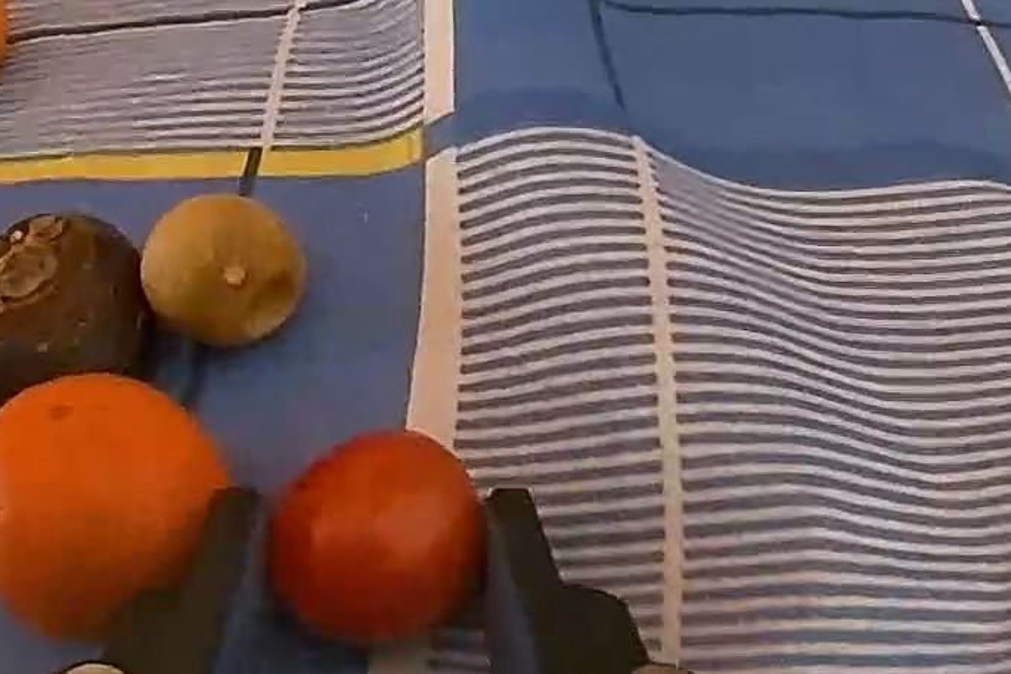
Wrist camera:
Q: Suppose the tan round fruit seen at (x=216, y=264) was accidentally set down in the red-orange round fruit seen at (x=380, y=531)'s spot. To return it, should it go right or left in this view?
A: Left
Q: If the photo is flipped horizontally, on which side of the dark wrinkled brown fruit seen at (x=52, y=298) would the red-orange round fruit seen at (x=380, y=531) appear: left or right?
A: Left
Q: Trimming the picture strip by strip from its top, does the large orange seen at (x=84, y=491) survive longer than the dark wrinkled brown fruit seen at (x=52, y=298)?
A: Yes
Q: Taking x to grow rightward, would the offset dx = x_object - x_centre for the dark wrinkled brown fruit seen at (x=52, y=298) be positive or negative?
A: Negative
